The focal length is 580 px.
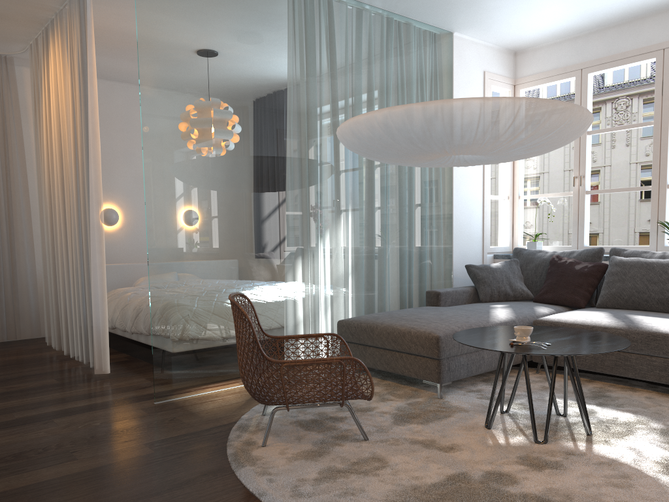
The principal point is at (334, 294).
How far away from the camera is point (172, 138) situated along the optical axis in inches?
139

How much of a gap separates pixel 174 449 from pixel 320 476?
797 mm

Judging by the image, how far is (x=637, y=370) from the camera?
3.54 meters

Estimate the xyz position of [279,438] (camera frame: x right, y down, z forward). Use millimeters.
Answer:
(-271, 715, 2873)

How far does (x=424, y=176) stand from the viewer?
16.4ft

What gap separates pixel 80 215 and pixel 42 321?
2.28 meters

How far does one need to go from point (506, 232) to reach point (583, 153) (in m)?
18.9

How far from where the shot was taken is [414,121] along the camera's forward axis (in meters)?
2.87

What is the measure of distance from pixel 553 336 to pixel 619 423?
22.7 inches

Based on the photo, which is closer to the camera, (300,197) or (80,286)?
(300,197)

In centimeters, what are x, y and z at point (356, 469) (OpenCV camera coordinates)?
(9, 75, 248)

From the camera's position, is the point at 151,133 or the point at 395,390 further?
the point at 395,390

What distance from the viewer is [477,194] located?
547 centimetres

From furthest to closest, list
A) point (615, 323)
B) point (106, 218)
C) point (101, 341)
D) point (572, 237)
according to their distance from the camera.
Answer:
1. point (106, 218)
2. point (572, 237)
3. point (101, 341)
4. point (615, 323)

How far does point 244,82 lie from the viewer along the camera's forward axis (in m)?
3.82

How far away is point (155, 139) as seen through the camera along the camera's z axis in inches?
136

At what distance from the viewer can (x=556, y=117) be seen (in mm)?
2865

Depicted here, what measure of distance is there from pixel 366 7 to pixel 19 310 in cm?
428

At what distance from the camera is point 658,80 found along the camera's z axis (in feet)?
15.5

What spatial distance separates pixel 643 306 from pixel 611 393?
0.90m

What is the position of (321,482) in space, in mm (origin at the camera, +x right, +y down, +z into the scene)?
(-52, 764, 2354)

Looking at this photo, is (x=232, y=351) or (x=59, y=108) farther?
(x=59, y=108)

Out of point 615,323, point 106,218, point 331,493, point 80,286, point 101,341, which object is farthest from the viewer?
point 106,218
